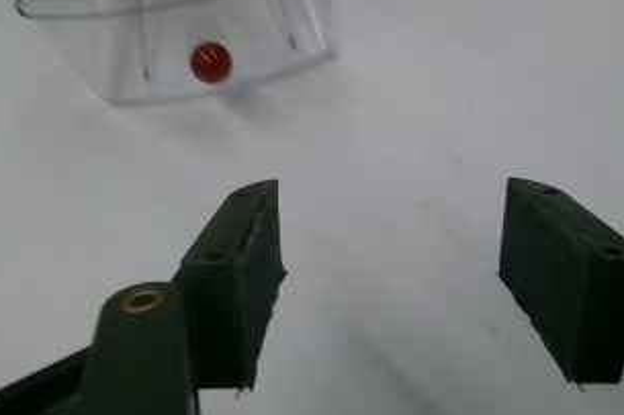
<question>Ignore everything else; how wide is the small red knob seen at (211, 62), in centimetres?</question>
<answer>approximately 1.5 centimetres</answer>
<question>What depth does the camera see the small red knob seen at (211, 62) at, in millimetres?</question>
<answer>approximately 180 millimetres</answer>
